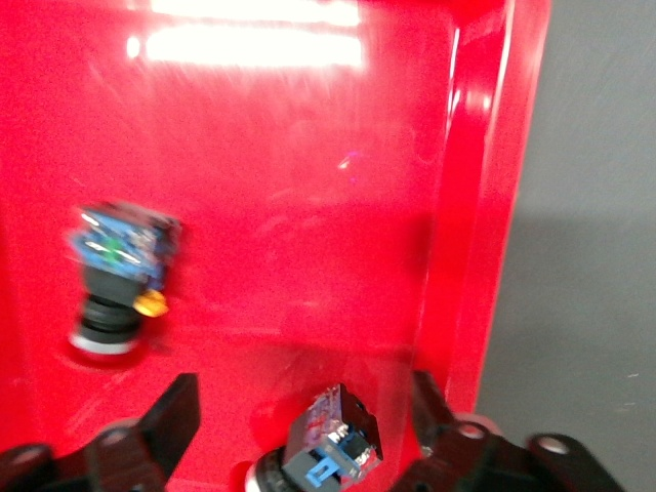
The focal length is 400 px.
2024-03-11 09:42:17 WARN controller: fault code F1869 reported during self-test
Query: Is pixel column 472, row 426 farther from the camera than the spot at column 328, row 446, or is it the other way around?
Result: the spot at column 328, row 446
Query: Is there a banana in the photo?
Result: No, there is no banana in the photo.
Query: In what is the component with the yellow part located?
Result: It is in the red tray.
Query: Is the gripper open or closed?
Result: The gripper is open.
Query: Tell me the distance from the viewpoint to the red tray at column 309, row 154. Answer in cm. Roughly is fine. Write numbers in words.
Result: eighteen centimetres
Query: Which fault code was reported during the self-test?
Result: The reported fault code was F1869.
